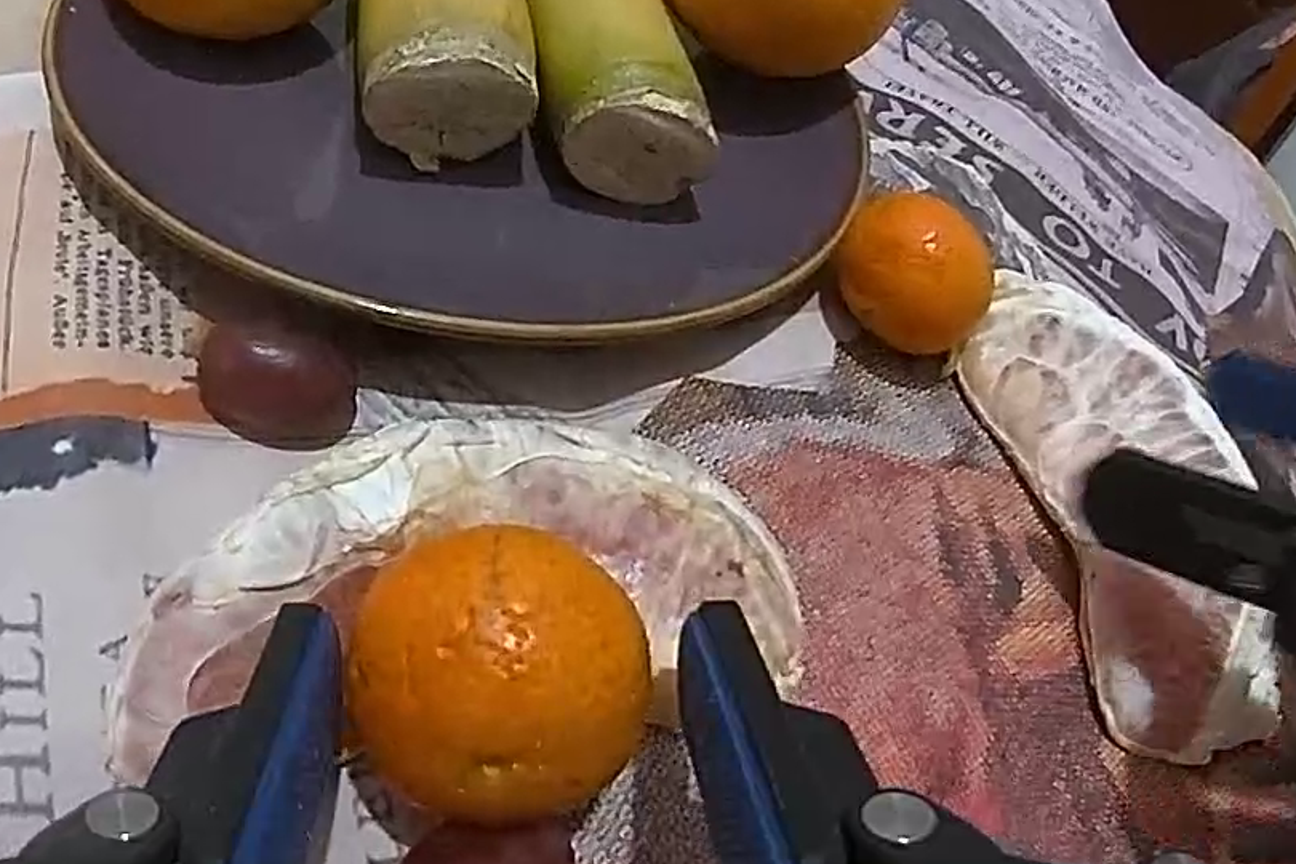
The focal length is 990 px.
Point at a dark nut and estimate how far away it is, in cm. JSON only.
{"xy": [277, 384], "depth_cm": 15.6}
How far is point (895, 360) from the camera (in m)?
0.197
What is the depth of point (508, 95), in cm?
18.8
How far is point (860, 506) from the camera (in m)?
0.169
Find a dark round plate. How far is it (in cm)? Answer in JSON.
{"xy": [242, 146], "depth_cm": 19.3}
